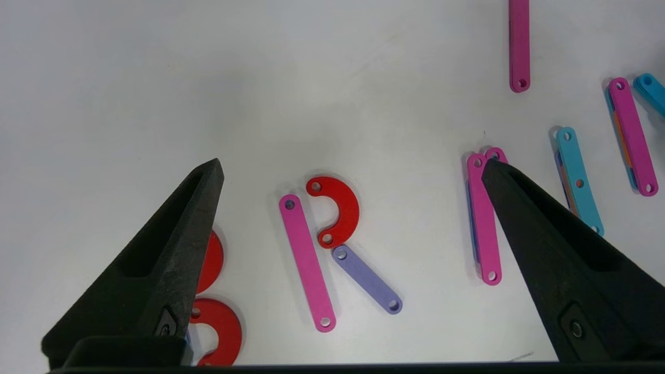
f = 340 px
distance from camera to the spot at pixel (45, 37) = 307 millimeters
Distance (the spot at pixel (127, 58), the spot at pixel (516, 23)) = 389 millimeters
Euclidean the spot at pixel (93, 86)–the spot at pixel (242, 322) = 260 millimeters
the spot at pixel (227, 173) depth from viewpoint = 316 millimeters
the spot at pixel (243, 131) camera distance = 319 millimeters
